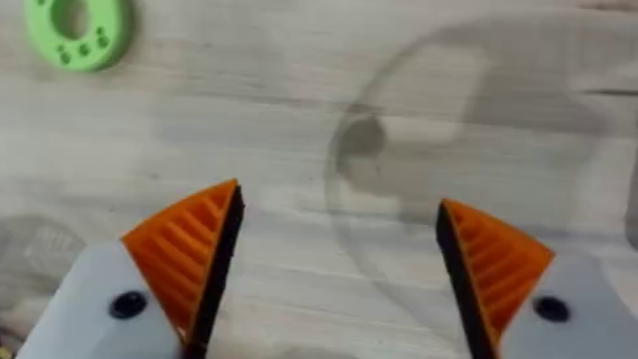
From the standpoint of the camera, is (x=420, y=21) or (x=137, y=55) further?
(x=137, y=55)

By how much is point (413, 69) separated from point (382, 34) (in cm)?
3.6

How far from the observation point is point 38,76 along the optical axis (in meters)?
0.441

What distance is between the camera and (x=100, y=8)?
39.5 centimetres

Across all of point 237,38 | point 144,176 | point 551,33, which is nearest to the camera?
point 551,33

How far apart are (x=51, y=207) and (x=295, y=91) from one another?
0.872ft

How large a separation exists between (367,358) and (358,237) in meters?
0.116

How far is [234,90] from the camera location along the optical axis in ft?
1.342

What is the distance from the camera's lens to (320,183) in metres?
0.412

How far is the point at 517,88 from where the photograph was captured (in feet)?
1.204

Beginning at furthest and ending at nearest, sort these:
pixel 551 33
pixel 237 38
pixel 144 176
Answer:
1. pixel 144 176
2. pixel 237 38
3. pixel 551 33

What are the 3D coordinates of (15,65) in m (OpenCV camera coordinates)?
(-0.275, -0.104, 0.443)

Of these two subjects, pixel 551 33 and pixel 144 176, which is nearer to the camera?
pixel 551 33

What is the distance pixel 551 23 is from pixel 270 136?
234mm

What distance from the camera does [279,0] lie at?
387mm

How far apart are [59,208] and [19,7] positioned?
0.603 ft

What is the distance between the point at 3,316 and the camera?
50.6 cm

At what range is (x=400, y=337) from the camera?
1.403 feet

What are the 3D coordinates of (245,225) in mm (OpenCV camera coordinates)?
(-66, 41, 433)

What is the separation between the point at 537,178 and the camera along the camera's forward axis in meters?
0.378

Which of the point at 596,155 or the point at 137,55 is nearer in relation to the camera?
the point at 596,155

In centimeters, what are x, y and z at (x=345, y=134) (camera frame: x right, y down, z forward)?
(2.2, -3.7, 40.0)

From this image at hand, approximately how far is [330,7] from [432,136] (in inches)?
5.11
